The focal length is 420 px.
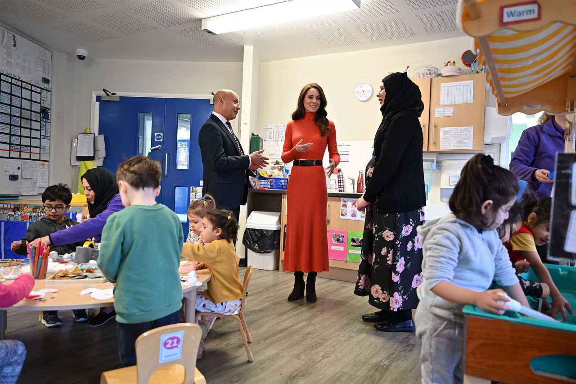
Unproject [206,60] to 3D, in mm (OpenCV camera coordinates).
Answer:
(-1072, -1734, 5492)

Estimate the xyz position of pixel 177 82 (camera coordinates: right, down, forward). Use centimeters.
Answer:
(-149, -147, 558)

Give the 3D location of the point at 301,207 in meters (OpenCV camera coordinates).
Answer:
(0.11, 0.12, 3.24)

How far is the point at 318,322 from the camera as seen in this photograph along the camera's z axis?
9.22 ft

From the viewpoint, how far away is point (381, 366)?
213cm

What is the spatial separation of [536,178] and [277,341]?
5.71ft

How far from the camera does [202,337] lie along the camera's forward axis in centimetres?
219

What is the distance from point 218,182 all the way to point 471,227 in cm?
194

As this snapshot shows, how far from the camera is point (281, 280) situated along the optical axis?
409 cm

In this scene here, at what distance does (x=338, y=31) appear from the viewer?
4.34 metres

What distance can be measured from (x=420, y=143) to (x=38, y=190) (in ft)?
14.9

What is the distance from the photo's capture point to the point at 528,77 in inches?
52.1

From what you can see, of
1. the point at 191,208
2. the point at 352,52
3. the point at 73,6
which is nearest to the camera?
the point at 191,208

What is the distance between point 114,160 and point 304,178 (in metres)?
3.46

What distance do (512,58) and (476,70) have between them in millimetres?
3279

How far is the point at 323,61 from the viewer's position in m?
5.05

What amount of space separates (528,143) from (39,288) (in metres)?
2.65

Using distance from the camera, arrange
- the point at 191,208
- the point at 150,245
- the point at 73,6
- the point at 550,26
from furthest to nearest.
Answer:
the point at 73,6 > the point at 191,208 > the point at 150,245 > the point at 550,26

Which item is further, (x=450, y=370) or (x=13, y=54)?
(x=13, y=54)

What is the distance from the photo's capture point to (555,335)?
84 cm

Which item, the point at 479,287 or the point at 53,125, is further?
the point at 53,125

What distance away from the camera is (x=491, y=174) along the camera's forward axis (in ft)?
3.86

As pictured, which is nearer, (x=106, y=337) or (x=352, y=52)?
(x=106, y=337)
